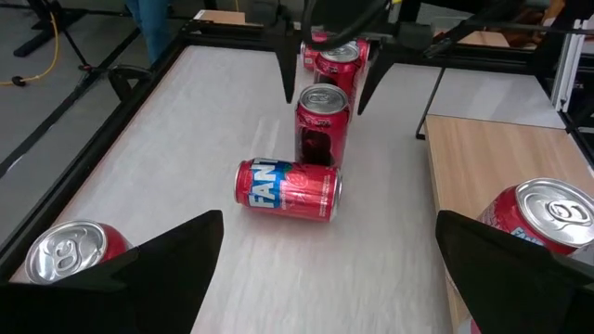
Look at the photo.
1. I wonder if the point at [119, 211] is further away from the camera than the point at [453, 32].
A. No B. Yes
A
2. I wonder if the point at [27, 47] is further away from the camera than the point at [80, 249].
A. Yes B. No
A
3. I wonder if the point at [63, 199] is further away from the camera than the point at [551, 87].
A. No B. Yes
A
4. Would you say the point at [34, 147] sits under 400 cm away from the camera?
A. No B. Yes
B
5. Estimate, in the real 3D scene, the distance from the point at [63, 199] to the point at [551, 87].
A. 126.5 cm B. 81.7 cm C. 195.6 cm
B
